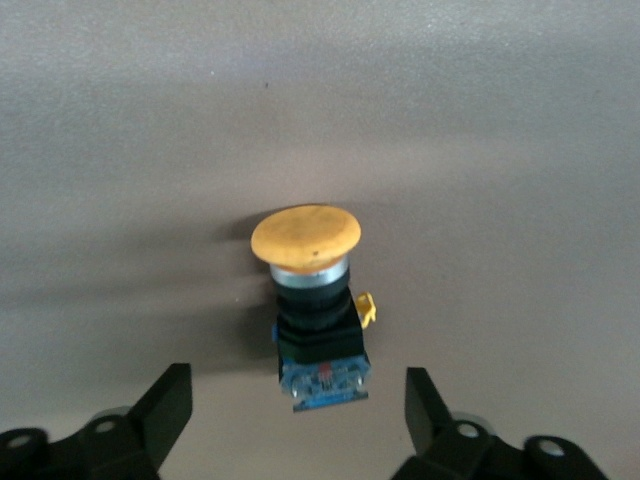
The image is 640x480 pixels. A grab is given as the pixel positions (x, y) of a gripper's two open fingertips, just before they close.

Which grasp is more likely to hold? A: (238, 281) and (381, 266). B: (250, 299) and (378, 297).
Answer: A

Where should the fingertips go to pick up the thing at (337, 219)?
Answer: [[235, 294], [385, 268]]

